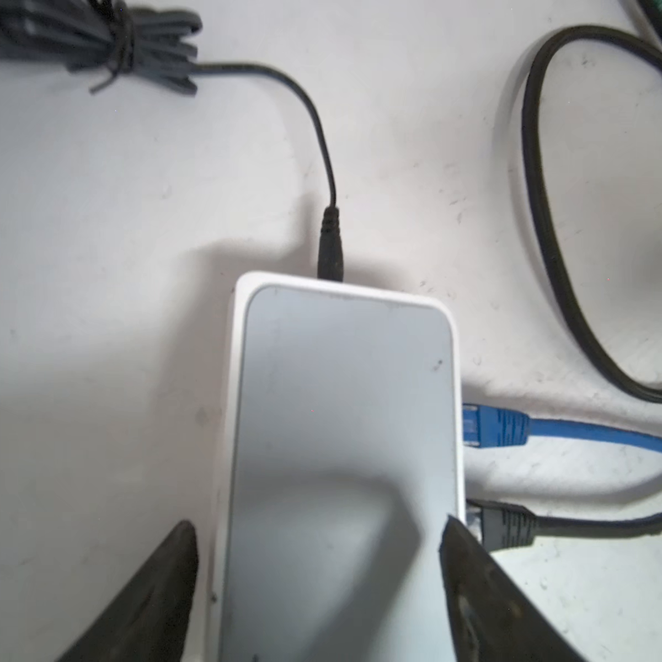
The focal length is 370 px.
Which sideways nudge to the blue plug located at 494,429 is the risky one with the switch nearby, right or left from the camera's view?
left
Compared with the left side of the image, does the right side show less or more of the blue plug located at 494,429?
more
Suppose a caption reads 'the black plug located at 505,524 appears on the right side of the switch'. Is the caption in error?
no
